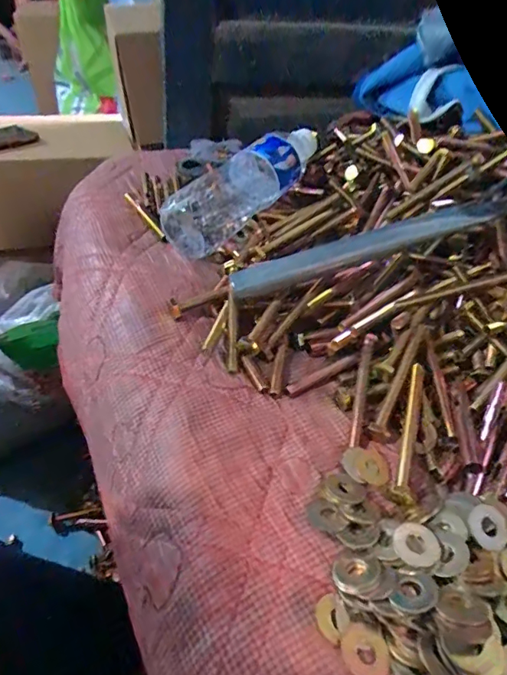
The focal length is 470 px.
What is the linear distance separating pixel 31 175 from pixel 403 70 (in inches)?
24.73

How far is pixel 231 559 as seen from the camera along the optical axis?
0.824ft

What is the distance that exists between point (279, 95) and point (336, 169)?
1.001ft

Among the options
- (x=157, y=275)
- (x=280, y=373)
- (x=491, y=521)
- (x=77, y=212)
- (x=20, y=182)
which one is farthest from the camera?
(x=20, y=182)

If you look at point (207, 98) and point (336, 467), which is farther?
point (207, 98)

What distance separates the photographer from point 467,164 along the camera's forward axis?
1.459 ft

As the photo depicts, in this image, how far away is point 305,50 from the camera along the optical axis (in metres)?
0.743

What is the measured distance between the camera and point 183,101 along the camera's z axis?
2.348 feet

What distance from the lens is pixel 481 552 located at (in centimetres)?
25.5

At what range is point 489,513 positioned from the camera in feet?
0.883

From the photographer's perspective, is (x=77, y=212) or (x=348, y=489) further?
(x=77, y=212)

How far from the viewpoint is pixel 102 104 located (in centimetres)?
166.2

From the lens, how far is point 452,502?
0.282 m

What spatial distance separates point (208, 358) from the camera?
0.359 m

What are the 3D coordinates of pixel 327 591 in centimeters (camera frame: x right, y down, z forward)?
(3.8, 13.2, 24.4)

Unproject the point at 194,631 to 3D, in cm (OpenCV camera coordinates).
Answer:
(-3.0, 14.8, 23.6)

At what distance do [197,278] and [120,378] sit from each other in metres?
0.133

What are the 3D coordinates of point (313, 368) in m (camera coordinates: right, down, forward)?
(0.047, 0.025, 0.371)

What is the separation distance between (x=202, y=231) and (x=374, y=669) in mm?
363

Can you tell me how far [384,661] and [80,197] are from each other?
0.525m

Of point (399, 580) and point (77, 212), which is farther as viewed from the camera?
point (77, 212)

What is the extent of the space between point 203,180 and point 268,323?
0.189 metres

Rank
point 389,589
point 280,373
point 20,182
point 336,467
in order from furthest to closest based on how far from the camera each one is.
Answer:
1. point 20,182
2. point 280,373
3. point 336,467
4. point 389,589
